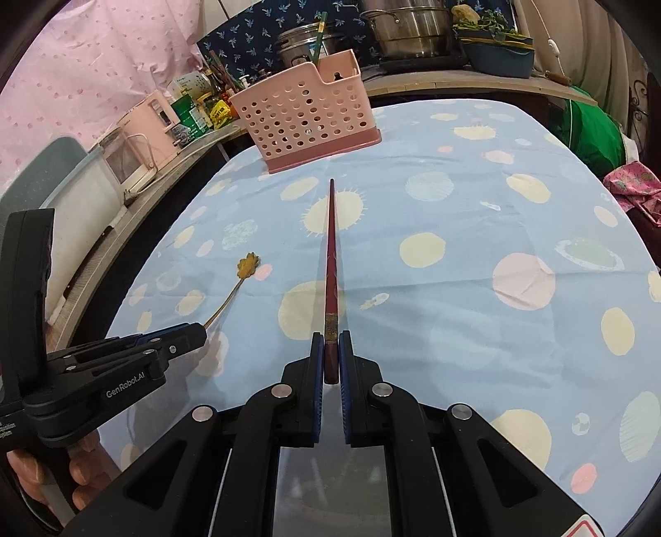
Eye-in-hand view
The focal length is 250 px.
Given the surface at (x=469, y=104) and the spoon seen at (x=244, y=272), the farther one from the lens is the surface at (x=469, y=104).
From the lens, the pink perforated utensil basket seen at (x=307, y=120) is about 30.3cm away.
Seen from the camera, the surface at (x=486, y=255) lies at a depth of 15.7cm.
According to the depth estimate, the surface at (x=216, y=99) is 80.7cm from the camera.
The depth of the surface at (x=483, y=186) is 19.8cm.
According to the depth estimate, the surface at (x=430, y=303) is 15.3cm from the camera.
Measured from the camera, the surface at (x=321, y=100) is 28.0cm away.
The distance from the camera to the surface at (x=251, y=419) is 6.3cm.
